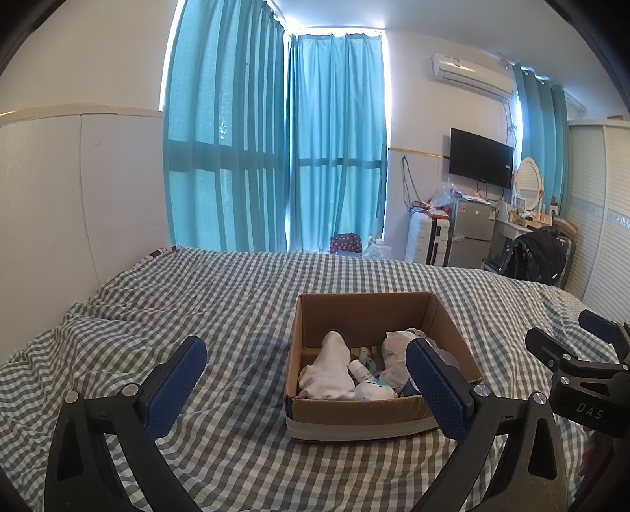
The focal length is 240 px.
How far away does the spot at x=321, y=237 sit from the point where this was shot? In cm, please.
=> 238.2
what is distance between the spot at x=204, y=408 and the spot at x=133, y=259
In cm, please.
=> 52.9
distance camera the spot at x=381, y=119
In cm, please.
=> 182.9
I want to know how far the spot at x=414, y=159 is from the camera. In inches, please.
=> 72.0
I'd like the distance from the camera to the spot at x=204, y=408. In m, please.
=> 0.260
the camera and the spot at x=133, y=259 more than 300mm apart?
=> yes
